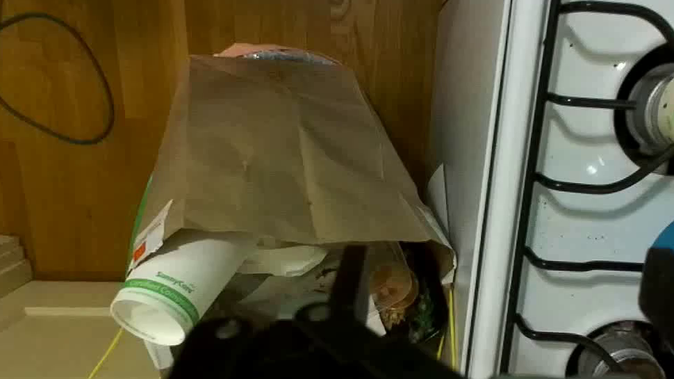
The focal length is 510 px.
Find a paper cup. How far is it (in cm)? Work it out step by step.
Position in the image: (172, 287)
Opposite edges: (135, 334), (213, 233)
Size in pixels = √((213 - 135)² + (334 - 233)²) = 128 px
Actual size ≈ 9.9 cm
Distance = focal length × actual size / size in pixels = 510 × 9.9 / 128 = 39.4 cm
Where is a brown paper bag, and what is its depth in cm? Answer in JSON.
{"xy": [281, 169], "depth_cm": 49.1}
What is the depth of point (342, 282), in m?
0.131
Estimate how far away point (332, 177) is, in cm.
50.9
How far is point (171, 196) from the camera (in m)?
0.432
